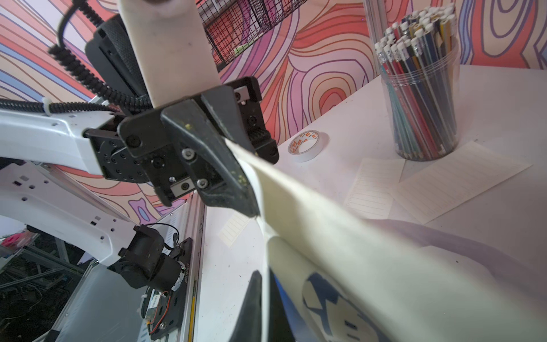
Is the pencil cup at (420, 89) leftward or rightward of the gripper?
right
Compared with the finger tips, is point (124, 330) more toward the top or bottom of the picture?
bottom
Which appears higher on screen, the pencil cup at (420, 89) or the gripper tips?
the pencil cup at (420, 89)
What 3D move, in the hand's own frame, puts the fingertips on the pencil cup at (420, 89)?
right: 20.6 cm, then up: 6.4 cm, then forward: 21.2 cm
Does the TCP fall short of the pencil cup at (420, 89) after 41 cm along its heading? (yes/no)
no
